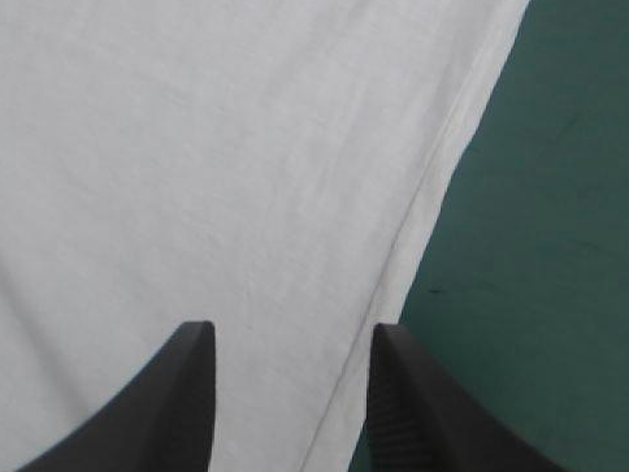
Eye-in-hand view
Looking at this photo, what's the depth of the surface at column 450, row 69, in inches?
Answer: 9.3 inches
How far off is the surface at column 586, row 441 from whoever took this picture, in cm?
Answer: 23.2 centimetres
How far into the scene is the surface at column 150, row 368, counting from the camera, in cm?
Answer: 9.8 centimetres
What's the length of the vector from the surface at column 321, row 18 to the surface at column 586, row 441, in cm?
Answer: 18.1 centimetres
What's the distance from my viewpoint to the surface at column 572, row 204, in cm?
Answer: 24.0 centimetres
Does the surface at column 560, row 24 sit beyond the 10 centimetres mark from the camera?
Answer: yes
